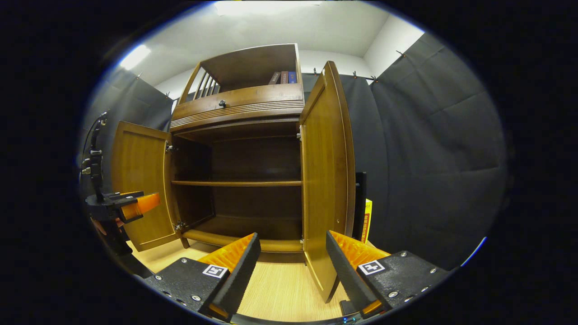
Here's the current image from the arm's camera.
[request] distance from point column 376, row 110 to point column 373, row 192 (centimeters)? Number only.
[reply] 75.9
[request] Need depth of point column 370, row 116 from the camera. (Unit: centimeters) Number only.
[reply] 97.5
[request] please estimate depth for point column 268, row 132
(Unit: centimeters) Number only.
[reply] 61.1
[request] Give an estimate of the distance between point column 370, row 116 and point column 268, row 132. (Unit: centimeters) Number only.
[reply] 88.0
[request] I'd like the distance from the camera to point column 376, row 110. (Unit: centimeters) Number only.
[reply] 97.4
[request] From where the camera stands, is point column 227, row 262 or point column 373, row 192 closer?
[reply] point column 227, row 262
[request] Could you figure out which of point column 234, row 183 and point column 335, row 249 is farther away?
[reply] point column 234, row 183
